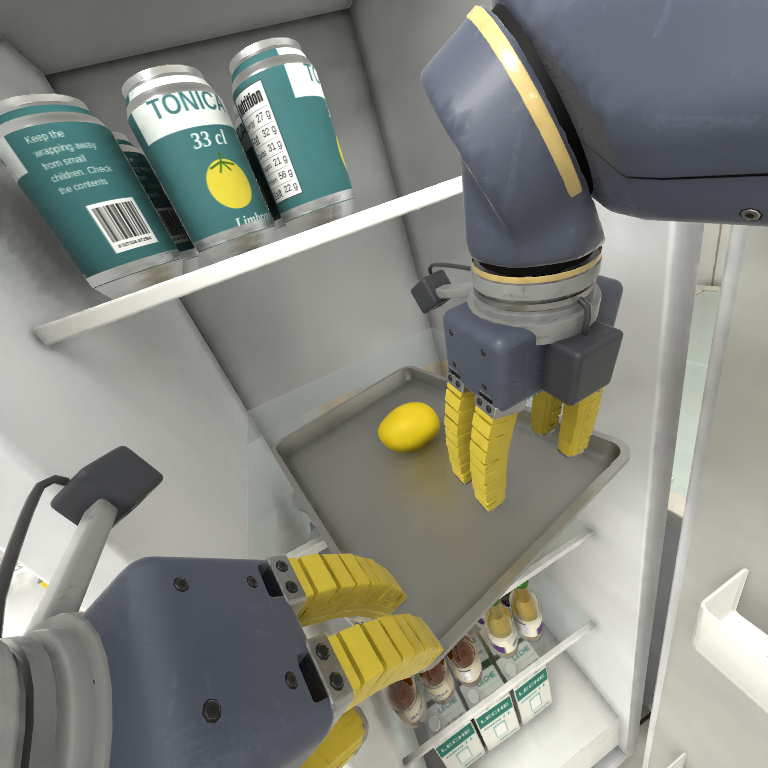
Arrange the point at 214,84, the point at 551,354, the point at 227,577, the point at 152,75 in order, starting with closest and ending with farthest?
the point at 227,577, the point at 551,354, the point at 152,75, the point at 214,84

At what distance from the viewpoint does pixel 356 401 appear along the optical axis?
0.532m

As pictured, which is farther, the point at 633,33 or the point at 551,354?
the point at 551,354

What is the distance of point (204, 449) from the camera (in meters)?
0.378

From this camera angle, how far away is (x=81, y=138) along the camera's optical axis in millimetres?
207

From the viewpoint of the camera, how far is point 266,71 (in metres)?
0.224

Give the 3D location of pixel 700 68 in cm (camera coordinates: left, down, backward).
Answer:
(-6.2, -6.2, -6.6)

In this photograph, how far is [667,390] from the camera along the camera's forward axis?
33.7 centimetres

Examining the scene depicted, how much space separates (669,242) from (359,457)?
1.223 feet

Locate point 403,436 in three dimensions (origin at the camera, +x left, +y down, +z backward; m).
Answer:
(-0.022, 0.060, -0.385)

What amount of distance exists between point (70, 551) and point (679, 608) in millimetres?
637

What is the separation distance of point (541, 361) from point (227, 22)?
2.058ft

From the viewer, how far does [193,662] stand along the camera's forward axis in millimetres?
72

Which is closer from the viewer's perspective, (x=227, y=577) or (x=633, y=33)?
(x=633, y=33)

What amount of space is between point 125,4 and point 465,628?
0.687m

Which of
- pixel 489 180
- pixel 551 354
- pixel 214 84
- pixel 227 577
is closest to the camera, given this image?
pixel 227 577

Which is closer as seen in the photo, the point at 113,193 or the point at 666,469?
the point at 113,193

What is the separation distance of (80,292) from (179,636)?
1.046ft

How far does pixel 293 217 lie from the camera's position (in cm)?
27.0

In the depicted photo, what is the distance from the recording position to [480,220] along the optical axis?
0.498 ft

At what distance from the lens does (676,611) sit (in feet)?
1.495

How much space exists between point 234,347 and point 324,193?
44.7 cm

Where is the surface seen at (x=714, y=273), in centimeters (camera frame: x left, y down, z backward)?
(-108.1, -36.1, -109.3)
